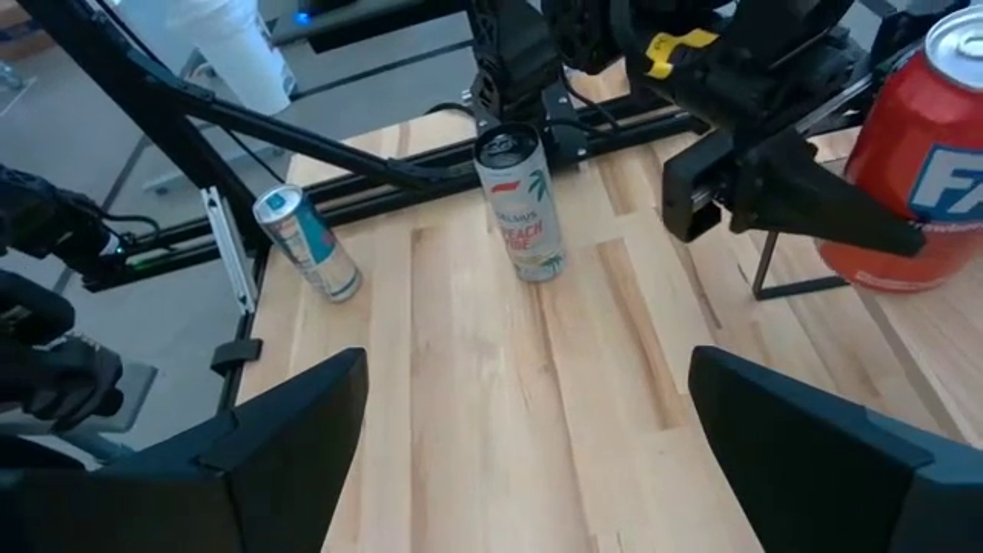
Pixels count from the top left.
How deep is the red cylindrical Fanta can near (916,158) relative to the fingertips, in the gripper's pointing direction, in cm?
11.1 cm ahead.
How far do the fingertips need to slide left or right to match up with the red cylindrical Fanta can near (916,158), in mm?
Just about 165 mm to the right.
